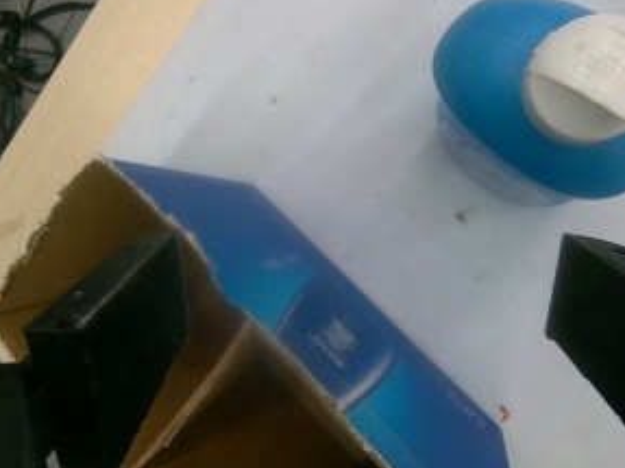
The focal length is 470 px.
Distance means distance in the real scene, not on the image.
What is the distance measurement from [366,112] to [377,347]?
6.33 inches

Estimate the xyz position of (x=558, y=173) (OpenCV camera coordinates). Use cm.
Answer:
(7.8, -1.9, 14.8)

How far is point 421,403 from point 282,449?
10.1 cm

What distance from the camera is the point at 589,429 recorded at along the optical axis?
301mm

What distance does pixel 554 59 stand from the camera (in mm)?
122

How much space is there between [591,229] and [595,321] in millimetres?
242

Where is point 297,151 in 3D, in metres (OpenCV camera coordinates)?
(-0.011, -0.060, 0.343)

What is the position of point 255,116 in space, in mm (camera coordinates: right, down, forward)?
(-41, -86, 349)

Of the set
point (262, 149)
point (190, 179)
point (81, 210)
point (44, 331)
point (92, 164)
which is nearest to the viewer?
point (44, 331)

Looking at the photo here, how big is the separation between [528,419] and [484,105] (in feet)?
0.81

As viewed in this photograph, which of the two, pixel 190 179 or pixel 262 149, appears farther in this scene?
pixel 262 149

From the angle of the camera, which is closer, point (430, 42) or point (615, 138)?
point (615, 138)

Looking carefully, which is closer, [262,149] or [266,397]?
[266,397]

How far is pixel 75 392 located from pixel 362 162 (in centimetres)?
28.1

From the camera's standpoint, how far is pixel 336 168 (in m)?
0.34

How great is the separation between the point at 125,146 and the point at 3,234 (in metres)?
0.17

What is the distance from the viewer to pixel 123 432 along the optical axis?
77 mm

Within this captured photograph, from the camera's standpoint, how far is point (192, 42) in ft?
1.18

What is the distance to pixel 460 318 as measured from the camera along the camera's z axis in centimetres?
31.9

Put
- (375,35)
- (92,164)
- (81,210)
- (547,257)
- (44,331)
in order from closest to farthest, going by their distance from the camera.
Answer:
(44,331), (92,164), (81,210), (547,257), (375,35)

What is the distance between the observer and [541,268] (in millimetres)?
303

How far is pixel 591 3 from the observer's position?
11.29 inches

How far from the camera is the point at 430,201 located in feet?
1.05
